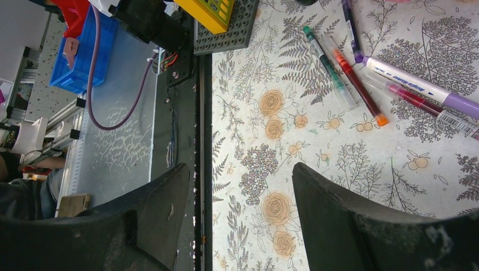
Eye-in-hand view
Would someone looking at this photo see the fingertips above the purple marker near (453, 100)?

No.

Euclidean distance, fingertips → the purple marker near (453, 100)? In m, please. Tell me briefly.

The purple marker near (453, 100) lies roughly 0.215m from the fingertips.

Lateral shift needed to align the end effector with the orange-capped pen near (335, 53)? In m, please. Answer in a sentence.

The sideways correction needed to align the end effector with the orange-capped pen is 0.120m to the right.

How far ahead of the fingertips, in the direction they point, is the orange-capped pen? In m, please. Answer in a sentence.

Depth-wise, along the approach, the orange-capped pen lies in front of the fingers by 0.200m.

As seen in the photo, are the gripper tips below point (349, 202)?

No.

